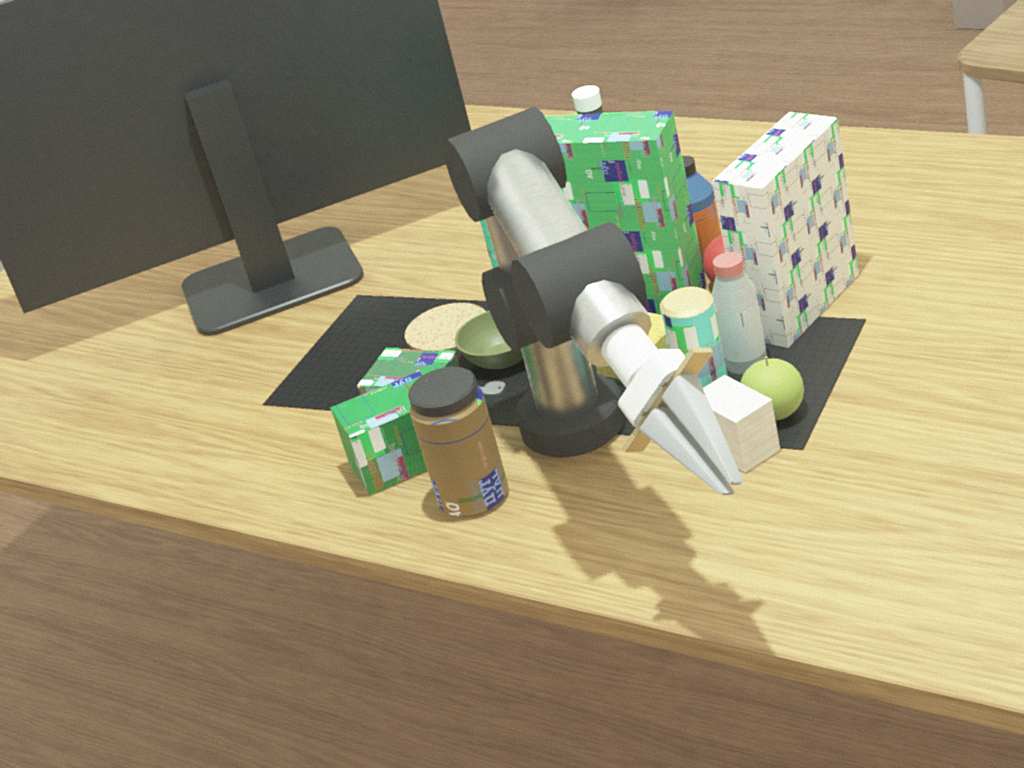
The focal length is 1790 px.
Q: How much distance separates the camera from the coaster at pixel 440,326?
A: 210 cm.
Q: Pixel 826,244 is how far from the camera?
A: 193 cm.
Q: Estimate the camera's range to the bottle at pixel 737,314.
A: 185 cm.
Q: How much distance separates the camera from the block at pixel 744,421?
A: 172 cm.
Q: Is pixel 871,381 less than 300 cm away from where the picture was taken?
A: Yep.
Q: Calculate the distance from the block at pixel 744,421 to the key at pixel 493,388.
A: 35 cm.
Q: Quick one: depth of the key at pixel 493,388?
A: 197 cm.
